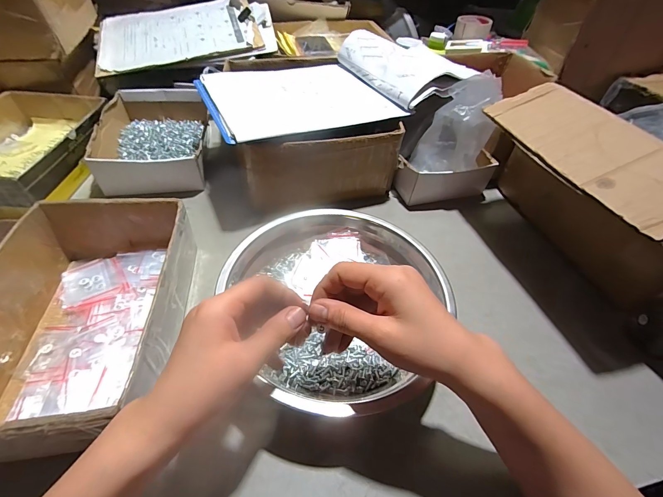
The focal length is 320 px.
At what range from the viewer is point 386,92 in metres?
0.533

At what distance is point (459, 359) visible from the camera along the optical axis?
22.3 cm

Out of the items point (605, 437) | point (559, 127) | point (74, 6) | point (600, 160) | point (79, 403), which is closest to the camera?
point (79, 403)

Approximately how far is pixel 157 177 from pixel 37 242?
0.172 m

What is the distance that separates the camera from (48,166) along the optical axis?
45.9cm

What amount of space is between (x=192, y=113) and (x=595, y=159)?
27.47 inches

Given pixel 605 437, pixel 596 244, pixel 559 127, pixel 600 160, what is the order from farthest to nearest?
pixel 596 244 → pixel 559 127 → pixel 600 160 → pixel 605 437

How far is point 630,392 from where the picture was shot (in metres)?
0.364

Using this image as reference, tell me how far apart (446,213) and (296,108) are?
0.301 metres

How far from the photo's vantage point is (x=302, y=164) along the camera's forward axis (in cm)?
46.7

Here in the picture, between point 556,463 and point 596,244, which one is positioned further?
point 596,244

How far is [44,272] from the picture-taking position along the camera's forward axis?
374 mm

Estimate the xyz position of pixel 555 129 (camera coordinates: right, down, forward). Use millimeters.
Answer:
(297, -157, 426)

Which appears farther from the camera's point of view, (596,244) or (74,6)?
(74,6)

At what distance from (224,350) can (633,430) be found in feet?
1.418

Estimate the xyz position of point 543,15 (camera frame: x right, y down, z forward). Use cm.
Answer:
(60.9, -66.8, 92.4)

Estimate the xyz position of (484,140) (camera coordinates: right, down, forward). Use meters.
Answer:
(0.249, -0.176, 0.522)

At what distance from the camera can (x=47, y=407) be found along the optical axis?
29.5 centimetres

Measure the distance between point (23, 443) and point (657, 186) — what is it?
62.3cm

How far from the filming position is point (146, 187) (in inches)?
19.48

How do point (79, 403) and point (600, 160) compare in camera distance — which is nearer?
point (79, 403)

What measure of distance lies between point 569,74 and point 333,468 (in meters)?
0.615

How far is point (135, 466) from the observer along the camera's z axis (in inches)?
7.66
